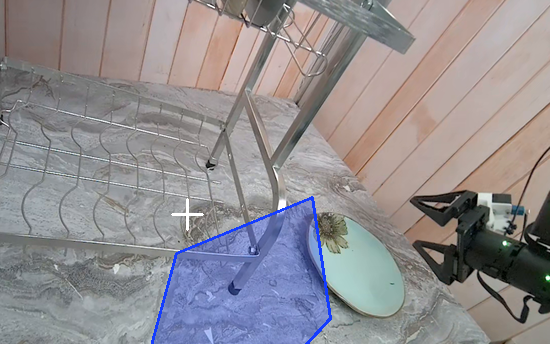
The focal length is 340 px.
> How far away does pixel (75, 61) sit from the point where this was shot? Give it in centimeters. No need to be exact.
60
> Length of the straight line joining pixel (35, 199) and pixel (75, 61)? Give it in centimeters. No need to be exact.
31
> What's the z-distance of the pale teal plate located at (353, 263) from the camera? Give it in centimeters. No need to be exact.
61
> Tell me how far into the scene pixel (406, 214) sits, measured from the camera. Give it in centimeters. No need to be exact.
86
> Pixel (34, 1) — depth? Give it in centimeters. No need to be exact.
52
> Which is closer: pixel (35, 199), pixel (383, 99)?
pixel (35, 199)
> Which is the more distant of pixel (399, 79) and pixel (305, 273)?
pixel (399, 79)
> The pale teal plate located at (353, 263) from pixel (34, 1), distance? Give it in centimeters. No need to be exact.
65
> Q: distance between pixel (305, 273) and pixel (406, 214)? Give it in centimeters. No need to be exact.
42
